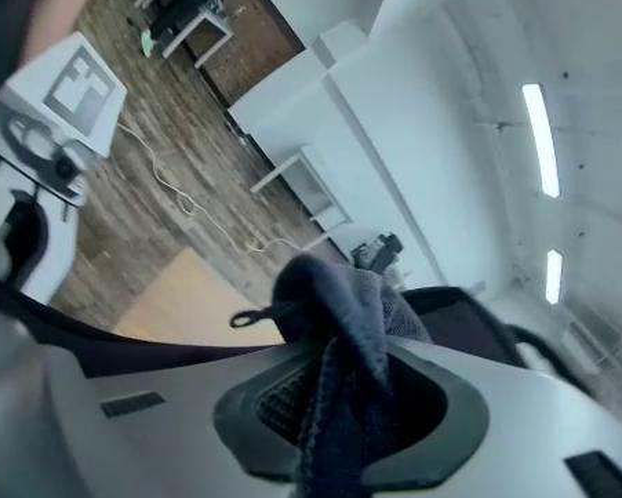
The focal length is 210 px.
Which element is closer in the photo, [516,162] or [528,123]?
[528,123]

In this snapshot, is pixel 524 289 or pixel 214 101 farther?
pixel 524 289

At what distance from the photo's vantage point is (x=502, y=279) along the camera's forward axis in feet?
11.550

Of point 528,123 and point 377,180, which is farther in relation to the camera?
point 377,180

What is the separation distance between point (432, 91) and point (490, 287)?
4333mm

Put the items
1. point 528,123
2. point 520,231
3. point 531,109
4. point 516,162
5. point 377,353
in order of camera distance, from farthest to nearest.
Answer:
point 520,231 > point 516,162 > point 528,123 > point 531,109 > point 377,353

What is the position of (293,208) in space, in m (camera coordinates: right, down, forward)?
(-0.275, -0.590, 3.092)

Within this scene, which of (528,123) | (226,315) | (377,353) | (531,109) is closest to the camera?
(377,353)

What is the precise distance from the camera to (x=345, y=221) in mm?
2403

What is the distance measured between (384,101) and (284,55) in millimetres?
1504

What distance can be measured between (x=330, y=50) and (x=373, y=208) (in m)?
2.340

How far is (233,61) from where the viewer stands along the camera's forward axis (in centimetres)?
228.0

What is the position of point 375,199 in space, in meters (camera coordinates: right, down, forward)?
(1.002, -0.782, 3.086)

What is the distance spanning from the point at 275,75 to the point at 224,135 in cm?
104.7

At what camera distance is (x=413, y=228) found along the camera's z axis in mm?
3247

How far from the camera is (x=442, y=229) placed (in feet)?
10.314

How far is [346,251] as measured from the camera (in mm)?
3650

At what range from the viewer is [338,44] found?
186.4cm

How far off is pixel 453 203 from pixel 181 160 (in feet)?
12.053

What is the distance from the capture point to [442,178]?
2703mm

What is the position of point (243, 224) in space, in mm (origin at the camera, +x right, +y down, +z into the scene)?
(-637, -226, 1961)

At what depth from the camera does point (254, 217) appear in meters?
2.169

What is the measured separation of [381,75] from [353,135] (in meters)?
0.921
